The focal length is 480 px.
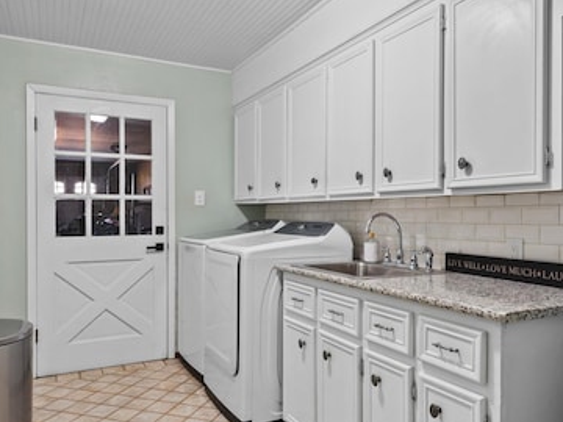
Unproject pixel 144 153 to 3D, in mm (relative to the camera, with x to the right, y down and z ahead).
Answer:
(-1131, -467, 3999)

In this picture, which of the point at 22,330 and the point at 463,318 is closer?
the point at 463,318

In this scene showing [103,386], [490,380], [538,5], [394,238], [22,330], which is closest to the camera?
[490,380]

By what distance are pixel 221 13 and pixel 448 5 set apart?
62.7 inches

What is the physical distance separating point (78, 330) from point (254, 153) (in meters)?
1.94

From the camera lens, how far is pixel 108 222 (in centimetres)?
384

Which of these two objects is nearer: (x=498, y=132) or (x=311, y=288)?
(x=498, y=132)

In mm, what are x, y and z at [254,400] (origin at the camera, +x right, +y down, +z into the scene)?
(-150, 1059, 2606)

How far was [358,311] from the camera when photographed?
198 cm

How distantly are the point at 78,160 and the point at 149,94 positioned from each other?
79cm

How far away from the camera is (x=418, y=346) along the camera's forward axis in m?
1.65

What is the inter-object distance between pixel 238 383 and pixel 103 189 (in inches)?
79.4

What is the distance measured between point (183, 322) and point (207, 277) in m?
0.82

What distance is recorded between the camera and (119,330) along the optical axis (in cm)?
381

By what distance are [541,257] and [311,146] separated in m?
1.54

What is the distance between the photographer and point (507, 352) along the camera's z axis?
4.42ft

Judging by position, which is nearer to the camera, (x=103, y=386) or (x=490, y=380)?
(x=490, y=380)

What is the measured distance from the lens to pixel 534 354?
140 cm

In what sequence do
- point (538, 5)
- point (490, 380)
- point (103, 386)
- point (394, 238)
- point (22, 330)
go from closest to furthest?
point (490, 380) < point (538, 5) < point (22, 330) < point (394, 238) < point (103, 386)

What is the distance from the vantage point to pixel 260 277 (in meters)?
2.65

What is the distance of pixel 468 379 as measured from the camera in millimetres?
1432

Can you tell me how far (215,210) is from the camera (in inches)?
166

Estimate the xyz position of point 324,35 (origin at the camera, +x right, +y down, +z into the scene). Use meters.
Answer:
(0.26, -1.05, 2.88)
